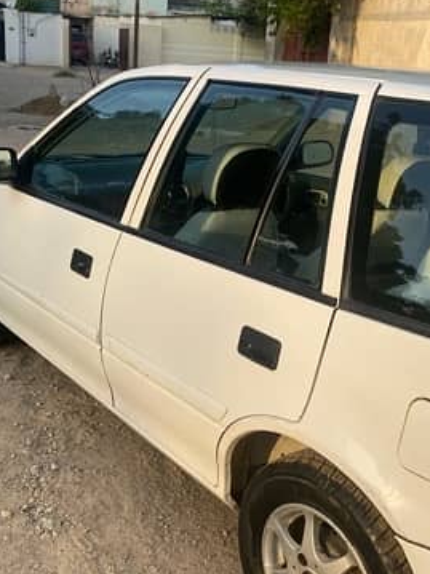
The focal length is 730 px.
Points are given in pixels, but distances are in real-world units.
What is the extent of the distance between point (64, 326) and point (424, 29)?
405 inches

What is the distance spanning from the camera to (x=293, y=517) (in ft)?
6.92

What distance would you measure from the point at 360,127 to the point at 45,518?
184 cm

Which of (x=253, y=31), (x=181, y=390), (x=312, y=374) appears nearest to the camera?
(x=312, y=374)

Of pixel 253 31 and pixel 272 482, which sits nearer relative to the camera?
pixel 272 482

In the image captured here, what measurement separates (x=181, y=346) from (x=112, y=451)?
3.54 ft

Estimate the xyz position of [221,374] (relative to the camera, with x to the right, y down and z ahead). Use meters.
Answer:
(0.02, 0.26, 2.18)

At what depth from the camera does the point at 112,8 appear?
50329 mm

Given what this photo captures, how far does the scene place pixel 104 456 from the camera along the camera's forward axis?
10.4 ft

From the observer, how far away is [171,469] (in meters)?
3.11

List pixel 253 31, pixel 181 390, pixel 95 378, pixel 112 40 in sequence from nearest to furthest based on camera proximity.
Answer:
pixel 181 390, pixel 95 378, pixel 253 31, pixel 112 40

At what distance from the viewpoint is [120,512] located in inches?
111

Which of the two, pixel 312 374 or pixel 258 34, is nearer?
pixel 312 374

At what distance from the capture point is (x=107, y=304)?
8.86ft

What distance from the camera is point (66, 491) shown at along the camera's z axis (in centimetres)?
293

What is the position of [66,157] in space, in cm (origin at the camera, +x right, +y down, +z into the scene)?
(-68, -59, 338)

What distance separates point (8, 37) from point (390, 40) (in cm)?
3786

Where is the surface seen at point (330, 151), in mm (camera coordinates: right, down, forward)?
(330, -388, 2112)

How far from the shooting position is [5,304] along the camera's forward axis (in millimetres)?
3526

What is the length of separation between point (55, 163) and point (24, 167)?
0.15 metres

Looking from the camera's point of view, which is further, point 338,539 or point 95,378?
point 95,378

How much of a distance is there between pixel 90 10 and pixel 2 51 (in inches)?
308

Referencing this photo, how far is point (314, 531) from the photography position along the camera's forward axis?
204 centimetres
